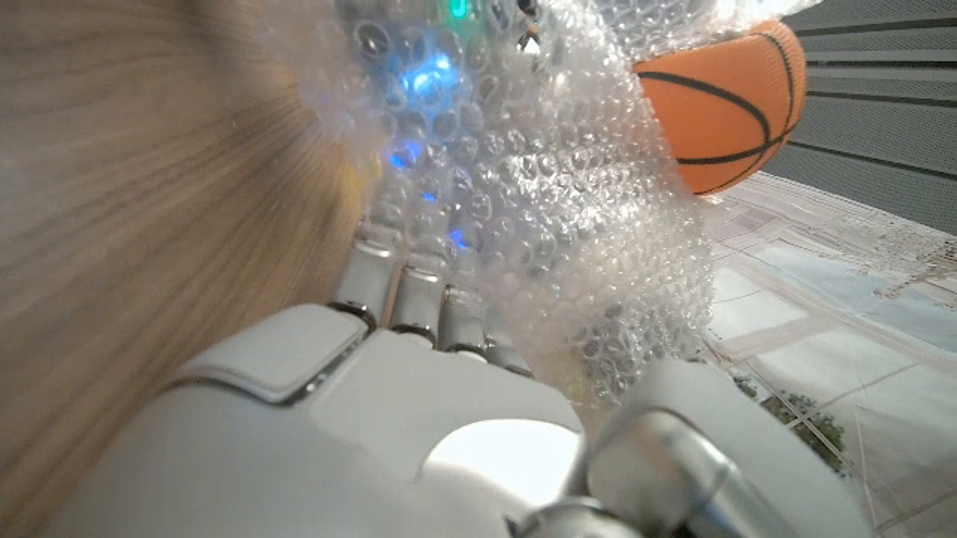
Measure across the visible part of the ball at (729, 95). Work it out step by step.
True size ~ 8.6 cm
Endpoints: (713, 45), (755, 171)
Size in pixels = sqrt((755 - 713)**2 + (171 - 45)**2) = 133 px
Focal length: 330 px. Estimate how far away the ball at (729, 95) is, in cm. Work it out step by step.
Depth = focal length * true size / size in pixels = 330 * 8.6 / 133 = 21.3 cm
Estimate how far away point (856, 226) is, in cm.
61.8
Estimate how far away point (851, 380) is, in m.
0.401
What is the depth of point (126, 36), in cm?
15.7
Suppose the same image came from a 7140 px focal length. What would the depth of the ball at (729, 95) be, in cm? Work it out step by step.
Depth = focal length * true size / size in pixels = 7140 * 8.6 / 133 = 461.7 cm
